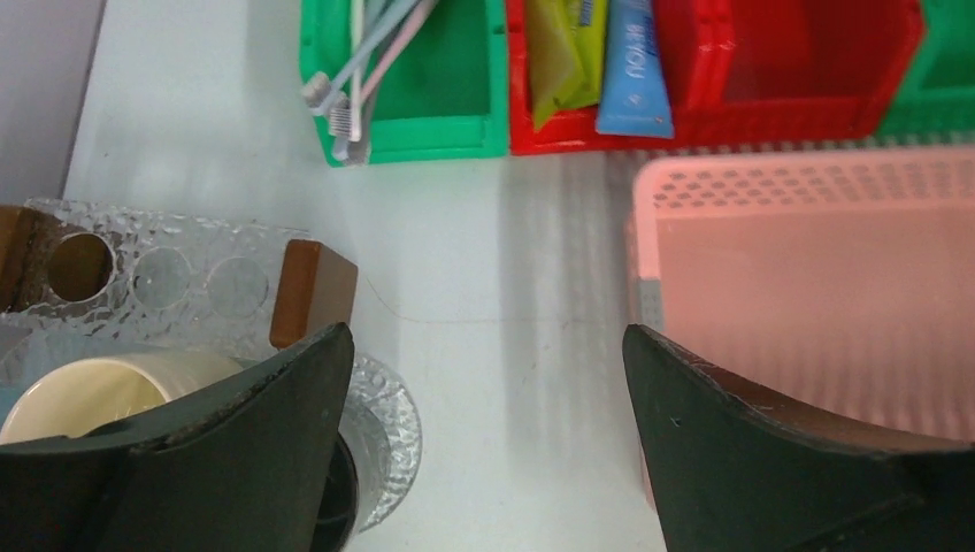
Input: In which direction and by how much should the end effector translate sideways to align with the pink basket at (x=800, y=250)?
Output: Roughly 8.5 inches to the right.
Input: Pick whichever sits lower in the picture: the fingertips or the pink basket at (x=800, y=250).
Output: In the picture, the fingertips appear lower than the pink basket at (x=800, y=250).
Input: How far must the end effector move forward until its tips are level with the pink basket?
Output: 5.9 inches along the approach axis.
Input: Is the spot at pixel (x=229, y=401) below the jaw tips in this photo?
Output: Yes.
